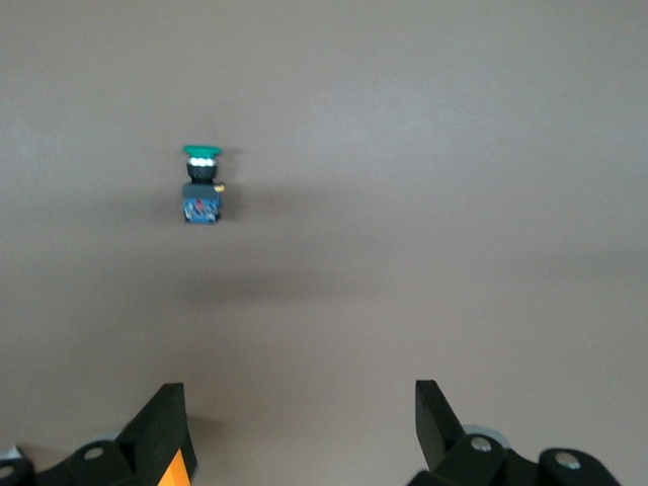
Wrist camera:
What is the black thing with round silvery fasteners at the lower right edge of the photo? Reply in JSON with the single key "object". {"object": "gripper finger"}
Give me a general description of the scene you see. A small object with a teal top, a dark middle and a blue lower end lies on a plain greyish surface. Two black parts of your gripper reach in from the bottom corners, and the left one has an orange patch. The rest of the surface is bare apart from soft shadows.
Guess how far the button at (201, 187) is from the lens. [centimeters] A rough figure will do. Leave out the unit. 40
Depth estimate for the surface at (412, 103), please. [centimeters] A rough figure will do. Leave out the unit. 41
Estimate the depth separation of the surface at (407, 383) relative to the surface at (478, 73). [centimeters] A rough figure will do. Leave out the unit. 7
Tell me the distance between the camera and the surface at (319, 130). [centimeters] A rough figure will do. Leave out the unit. 41
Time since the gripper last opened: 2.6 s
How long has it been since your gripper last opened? 2.6 s
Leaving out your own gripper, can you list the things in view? A small teal-topped, blue-ended object; a plain greyish surface
